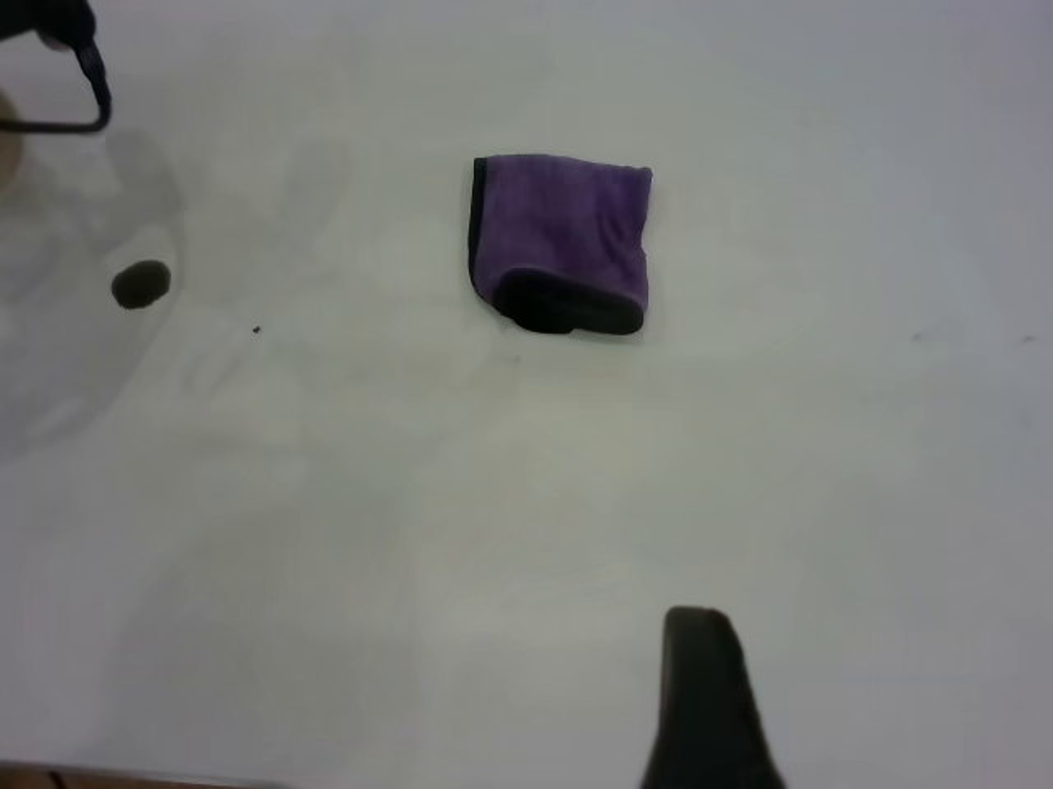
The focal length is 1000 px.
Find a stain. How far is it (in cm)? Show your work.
Location: (143, 280)
Edges: (117, 300), (167, 267)
Size in the image = √((167 − 117)² + (300 − 267)²) = 60 px
Physical size ≈ 3.4 cm
Distance = focal length × physical size / size in the image = 1000 × 3.4 / 60 = 56.7 cm
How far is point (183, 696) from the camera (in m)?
0.469
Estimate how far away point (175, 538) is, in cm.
51.1
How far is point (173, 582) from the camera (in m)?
0.499
